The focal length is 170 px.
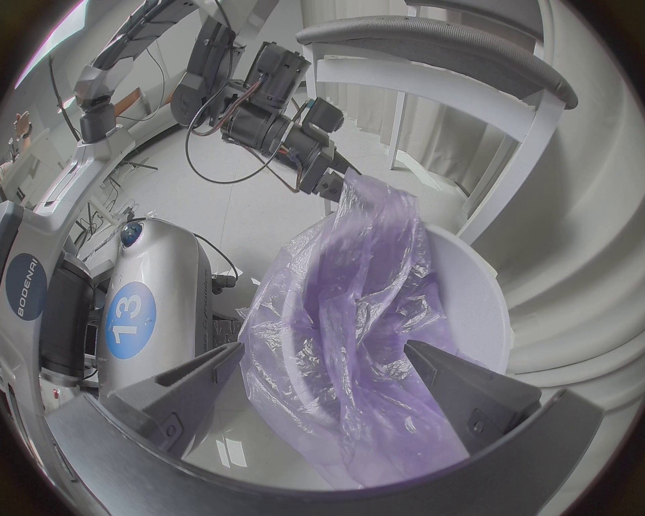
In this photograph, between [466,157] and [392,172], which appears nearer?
[466,157]

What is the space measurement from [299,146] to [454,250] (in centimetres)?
21.8

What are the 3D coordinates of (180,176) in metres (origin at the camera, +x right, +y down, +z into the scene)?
(-0.873, -0.513, 0.813)

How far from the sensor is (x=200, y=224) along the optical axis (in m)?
0.565

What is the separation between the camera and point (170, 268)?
179 mm

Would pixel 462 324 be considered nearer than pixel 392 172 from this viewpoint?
Yes

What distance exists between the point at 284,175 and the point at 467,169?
2.345 feet

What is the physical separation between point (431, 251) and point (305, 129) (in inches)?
8.47

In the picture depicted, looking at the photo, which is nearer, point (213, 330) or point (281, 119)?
point (281, 119)

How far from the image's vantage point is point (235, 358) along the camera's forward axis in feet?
0.256

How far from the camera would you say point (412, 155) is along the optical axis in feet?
1.999

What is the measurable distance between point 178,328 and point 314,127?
274 mm

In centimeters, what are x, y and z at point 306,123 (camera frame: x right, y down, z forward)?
(-1.8, -15.1, 16.0)

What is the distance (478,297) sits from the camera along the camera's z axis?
0.154m

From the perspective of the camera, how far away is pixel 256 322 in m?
0.143

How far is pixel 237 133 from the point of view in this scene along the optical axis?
0.515 feet

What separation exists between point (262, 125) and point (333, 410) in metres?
0.275

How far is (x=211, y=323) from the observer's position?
0.215 m

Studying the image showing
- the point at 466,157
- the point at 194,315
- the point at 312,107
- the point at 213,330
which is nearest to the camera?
the point at 312,107

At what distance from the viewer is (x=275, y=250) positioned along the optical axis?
473mm

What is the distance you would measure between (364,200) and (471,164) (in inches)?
24.03

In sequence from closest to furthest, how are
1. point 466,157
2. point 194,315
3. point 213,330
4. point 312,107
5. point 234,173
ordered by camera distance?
point 312,107 → point 194,315 → point 213,330 → point 466,157 → point 234,173

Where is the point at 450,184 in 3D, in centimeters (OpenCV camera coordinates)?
(51.2, -29.9, 56.0)
